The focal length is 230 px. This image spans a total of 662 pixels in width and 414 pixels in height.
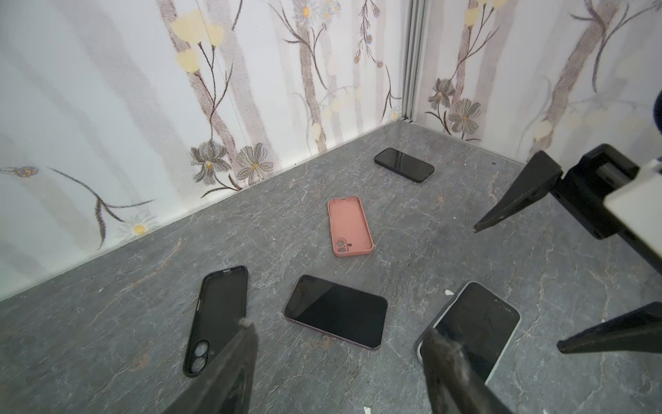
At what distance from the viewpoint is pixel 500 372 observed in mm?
281

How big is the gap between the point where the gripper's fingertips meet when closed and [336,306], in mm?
267

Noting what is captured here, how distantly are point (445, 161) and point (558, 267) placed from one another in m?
0.324

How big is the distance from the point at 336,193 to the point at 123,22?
1.535 ft

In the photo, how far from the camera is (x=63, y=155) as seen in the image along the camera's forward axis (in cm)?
40.6

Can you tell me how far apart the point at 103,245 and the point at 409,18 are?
987mm

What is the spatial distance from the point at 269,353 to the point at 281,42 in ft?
1.942

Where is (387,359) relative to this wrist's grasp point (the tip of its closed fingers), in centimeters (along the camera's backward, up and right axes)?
(-20.5, -13.6, 6.3)

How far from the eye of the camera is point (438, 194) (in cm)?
52.4

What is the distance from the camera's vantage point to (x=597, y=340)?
0.155 m

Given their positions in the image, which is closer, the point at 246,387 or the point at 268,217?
the point at 246,387

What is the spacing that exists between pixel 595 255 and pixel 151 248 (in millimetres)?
810

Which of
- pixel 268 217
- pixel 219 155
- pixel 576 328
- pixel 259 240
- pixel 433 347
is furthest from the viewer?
pixel 219 155

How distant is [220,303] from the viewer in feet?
1.205

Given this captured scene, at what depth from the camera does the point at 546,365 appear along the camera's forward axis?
281 millimetres

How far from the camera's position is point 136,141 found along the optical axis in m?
0.458

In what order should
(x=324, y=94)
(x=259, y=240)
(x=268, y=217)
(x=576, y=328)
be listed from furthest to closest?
(x=324, y=94) > (x=268, y=217) > (x=259, y=240) > (x=576, y=328)

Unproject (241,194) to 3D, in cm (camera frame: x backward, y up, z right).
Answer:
(-57.7, 2.2, -24.2)

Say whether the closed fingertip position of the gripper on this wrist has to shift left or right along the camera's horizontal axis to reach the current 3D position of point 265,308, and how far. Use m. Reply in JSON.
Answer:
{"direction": "left", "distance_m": 0.113}

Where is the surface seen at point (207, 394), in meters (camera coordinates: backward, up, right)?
(-0.062, -0.048, -0.035)

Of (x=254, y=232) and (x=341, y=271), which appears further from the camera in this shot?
(x=254, y=232)

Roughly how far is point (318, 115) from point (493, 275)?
22.15 inches

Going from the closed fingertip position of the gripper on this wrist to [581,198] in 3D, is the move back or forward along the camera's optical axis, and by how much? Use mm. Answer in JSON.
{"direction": "forward", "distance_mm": 102}

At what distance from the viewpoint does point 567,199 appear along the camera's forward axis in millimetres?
204

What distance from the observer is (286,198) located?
552 millimetres

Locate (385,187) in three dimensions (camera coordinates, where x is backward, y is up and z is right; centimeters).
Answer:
(-55.4, 3.7, 11.2)

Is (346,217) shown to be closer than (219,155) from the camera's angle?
Yes
